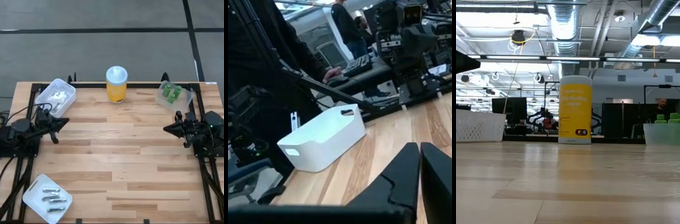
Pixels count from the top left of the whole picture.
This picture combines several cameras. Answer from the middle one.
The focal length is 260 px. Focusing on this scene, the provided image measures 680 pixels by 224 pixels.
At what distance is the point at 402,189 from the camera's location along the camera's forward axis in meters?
0.06

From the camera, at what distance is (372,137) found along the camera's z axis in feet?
2.17

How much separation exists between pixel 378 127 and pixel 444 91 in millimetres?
214

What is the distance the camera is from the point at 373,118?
0.78 m

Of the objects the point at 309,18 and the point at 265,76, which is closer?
the point at 265,76

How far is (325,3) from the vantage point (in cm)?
460.3

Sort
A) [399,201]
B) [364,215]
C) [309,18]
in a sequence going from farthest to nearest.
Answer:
[309,18] > [399,201] > [364,215]

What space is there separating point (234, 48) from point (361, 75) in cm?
51.6

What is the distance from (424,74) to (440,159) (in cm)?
69.7

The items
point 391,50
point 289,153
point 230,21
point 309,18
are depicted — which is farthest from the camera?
point 309,18

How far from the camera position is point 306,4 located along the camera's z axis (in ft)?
15.07

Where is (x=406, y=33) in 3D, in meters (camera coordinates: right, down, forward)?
(0.138, -0.164, 0.532)

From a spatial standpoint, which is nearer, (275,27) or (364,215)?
(364,215)

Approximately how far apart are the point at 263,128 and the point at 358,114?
383 millimetres

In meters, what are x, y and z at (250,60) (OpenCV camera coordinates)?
(-0.261, -0.157, 0.864)

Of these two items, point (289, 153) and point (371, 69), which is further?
point (371, 69)

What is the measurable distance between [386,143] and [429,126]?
0.10m

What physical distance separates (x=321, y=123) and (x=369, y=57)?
692 mm

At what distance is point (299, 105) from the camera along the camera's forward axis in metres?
0.82

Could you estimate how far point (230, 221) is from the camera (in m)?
0.04

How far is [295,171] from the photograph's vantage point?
2.269 feet

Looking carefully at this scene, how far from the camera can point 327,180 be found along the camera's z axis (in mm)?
560

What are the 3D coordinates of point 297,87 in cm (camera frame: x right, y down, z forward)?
(-12.0, -7.4, 81.7)
